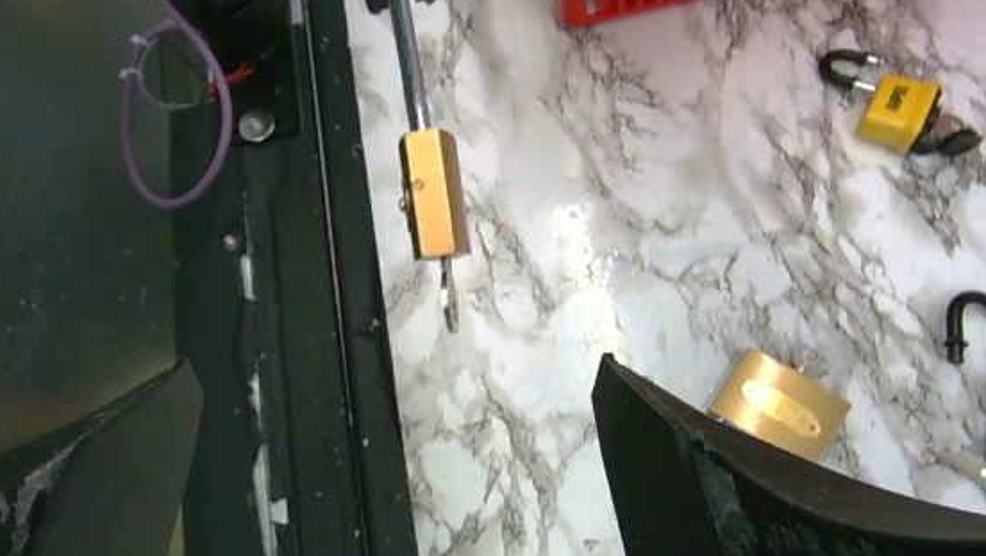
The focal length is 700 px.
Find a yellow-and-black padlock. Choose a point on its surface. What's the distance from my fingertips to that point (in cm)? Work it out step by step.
Where the fingertips would meet: pixel (394, 386), depth ≈ 14.9 cm
Yellow-and-black padlock: pixel (904, 118), depth ≈ 45.7 cm
Forward = object depth − fingertip depth = 45.7 − 14.9 = 30.8 cm
Right of the fingertips ≈ 32.4 cm
Down from the fingertips ≈ -13.5 cm
Total distance = √(forward² + right² + down²) = √(30.8² + 32.4² + (-13.5)²) = 46.7 cm
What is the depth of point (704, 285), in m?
0.47
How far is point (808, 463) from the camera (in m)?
0.09
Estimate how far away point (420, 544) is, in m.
0.45
